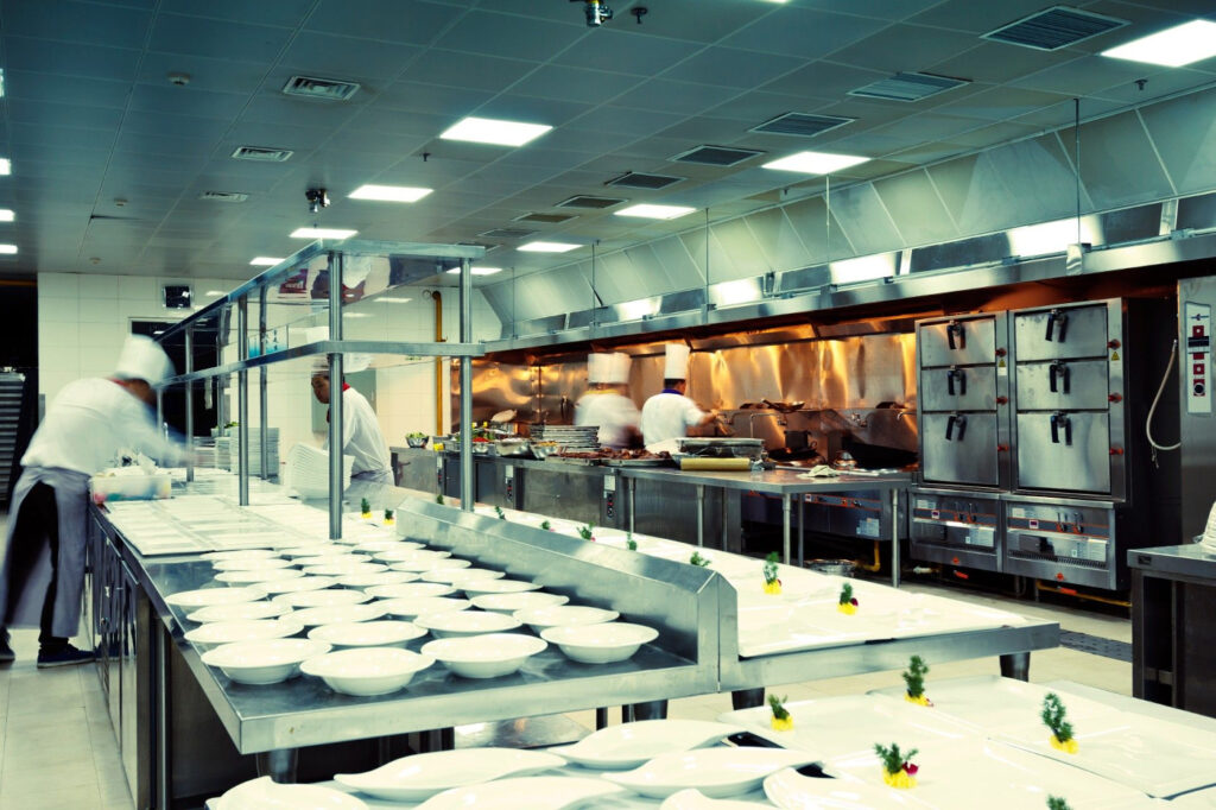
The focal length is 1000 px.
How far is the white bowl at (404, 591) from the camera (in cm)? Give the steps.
Edge pixels: (365, 591), (454, 588)
True size ≈ 20.6 cm
Size in pixels = √((454 - 365)² + (591 - 588)²) = 89 px
Depth = focal length × true size / size in pixels = 1000 × 20.6 / 89 = 231.5 cm
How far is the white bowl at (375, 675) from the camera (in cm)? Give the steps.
Edge pixels: (300, 666), (432, 666)
True size ≈ 21.5 cm
Size in pixels = 432 - 300 = 132 px
Depth = focal length × true size / size in pixels = 1000 × 21.5 / 132 = 162.9 cm
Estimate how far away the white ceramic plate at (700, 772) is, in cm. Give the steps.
Edge pixels: (610, 779), (814, 760)
True size ≈ 28.7 cm
Size in pixels = √((814 - 610)² + (779 - 760)²) = 205 px
Depth = focal length × true size / size in pixels = 1000 × 28.7 / 205 = 140.0 cm
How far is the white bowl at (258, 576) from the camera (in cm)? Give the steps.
Edge pixels: (215, 579), (302, 575)
True size ≈ 22.1 cm
Size in pixels = √((302 - 215)² + (579 - 575)²) = 87 px
Depth = focal length × true size / size in pixels = 1000 × 22.1 / 87 = 254.0 cm
